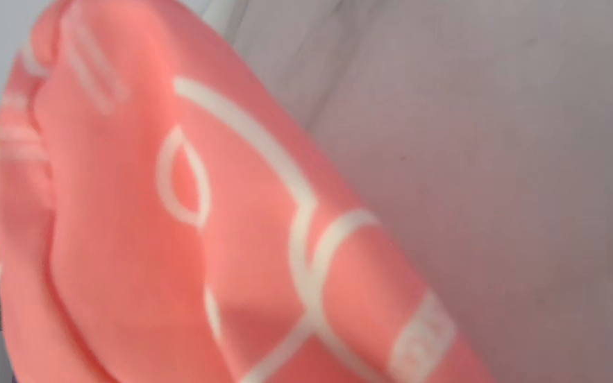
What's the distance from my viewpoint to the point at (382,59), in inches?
4.0in
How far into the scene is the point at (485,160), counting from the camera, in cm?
7.9cm
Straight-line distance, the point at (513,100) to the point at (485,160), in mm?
9mm
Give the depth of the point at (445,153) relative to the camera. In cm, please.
8.5cm
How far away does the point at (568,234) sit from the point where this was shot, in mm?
67mm
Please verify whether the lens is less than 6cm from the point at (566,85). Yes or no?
no
